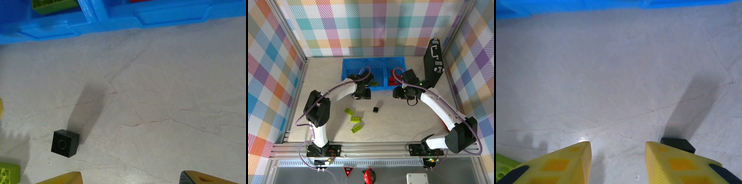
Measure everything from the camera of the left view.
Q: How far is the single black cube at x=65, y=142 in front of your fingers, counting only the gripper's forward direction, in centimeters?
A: Around 14.9 centimeters
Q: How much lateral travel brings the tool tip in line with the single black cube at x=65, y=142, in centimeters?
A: Left 9.2 centimeters
